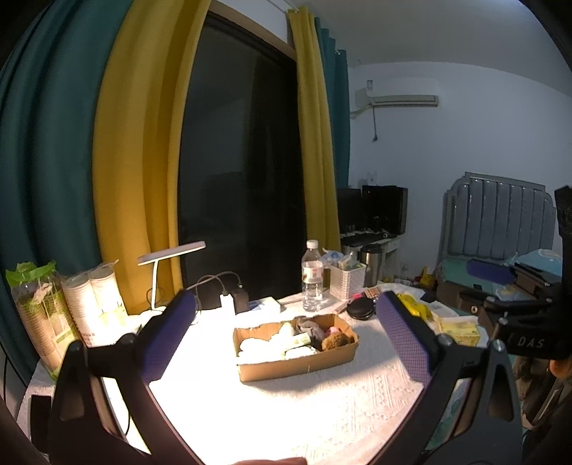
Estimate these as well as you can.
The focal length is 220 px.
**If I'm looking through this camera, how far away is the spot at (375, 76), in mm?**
1916 mm from the camera.

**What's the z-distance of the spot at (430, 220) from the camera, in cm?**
Close to 190.5 cm.

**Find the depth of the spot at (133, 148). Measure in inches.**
19.0 in or so.

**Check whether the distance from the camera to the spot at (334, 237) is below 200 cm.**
yes

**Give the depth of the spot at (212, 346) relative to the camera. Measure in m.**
Close to 0.473 m.

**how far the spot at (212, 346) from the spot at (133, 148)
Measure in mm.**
Looks like 580 mm.

